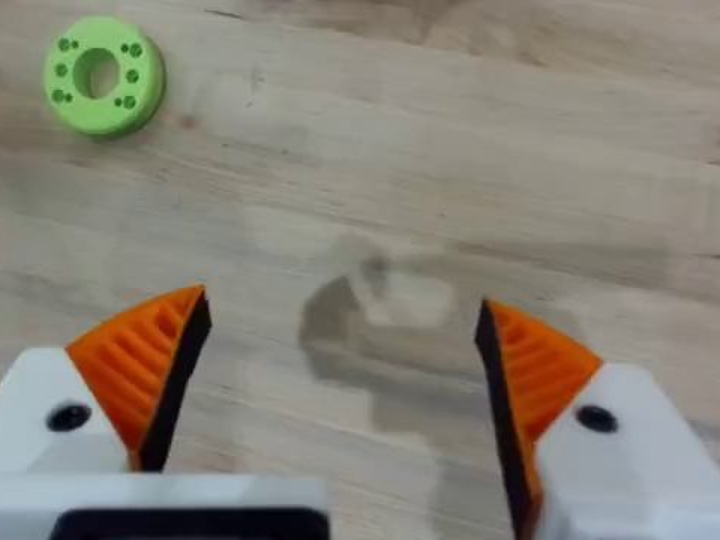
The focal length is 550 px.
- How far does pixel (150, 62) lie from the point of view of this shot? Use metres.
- Its depth is about 0.389 metres.
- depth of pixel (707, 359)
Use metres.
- 0.386 metres.
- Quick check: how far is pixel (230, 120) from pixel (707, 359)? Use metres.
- 0.373 metres
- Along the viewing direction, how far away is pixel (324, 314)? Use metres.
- Maybe 0.403 metres.
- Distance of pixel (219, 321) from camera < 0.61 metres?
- yes
